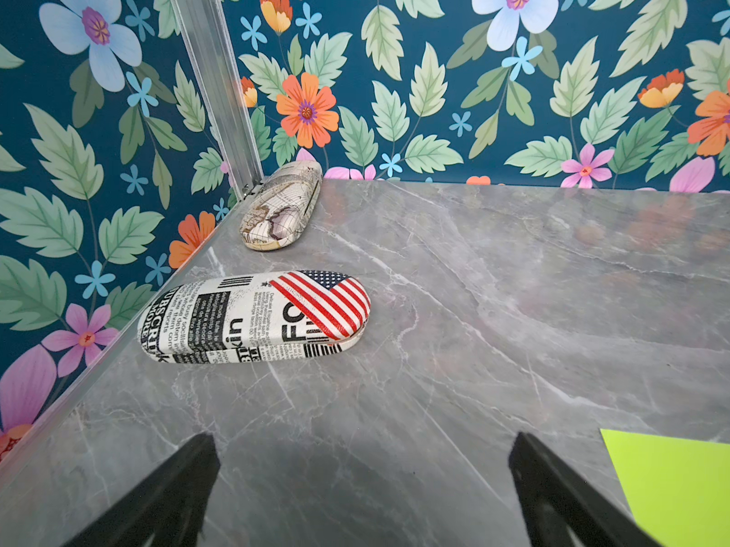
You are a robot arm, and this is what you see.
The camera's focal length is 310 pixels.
Query: From the wrist camera, does the paper at (x=709, y=494) show up left or right of the gripper?
Result: right
Query: How far must the jaws travel forward to reach the level of the paper at (x=709, y=494)?
Result: 0.032 m
Query: wrist camera vertical offset from the gripper's centerline to the paper at (x=709, y=494)
Result: 0.080 m down
